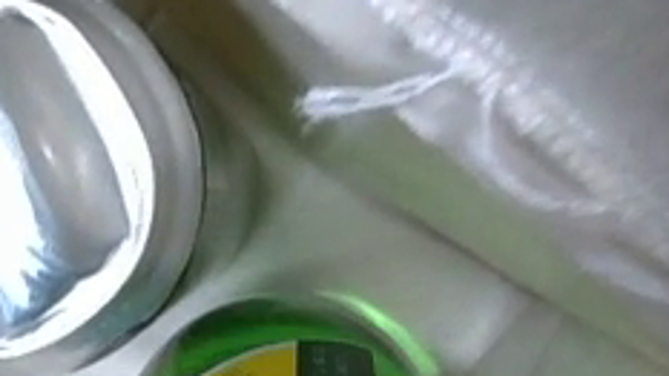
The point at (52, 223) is 14.6 cm above the work surface.
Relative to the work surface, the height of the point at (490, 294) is 0.0 cm.
